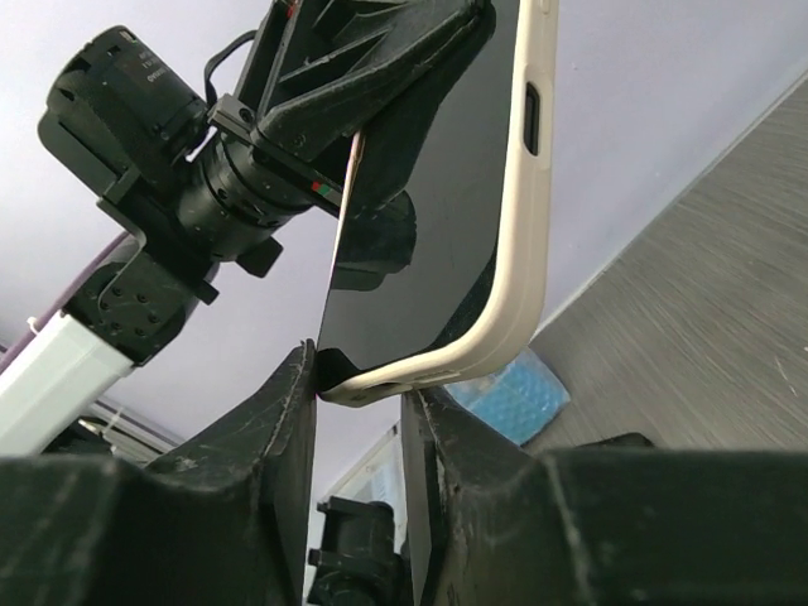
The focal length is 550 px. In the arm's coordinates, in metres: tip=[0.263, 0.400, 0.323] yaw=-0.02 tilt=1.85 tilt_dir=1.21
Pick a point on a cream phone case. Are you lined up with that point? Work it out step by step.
Cream phone case: pixel (506, 270)
Spot straight below the gripper: (360, 366)
Error right in the image ~ 0.050 m
Error up in the image ~ -0.038 m (measured in the arm's xy plane; from this camera angle, the point appears above the landing spot)
Image right, in the arm's axes = (cos(yaw), sin(yaw)) = (cos(-0.02), sin(-0.02)) = (1.000, -0.020)
Image up, in the arm's axes = (-sin(yaw), cos(yaw)) = (0.020, 1.000)
Move = error right * image right + error up * image up = 0.050 * (1.000, -0.020) + (-0.038) * (0.020, 1.000) = (0.049, -0.039) m
New position = tip + move = (0.263, 0.400) + (0.049, -0.039) = (0.312, 0.361) m
Length of the move = sqrt(0.049**2 + (-0.039)**2) = 0.063 m
Lined up (within 0.02 m)? 0.063 >= 0.02, so no
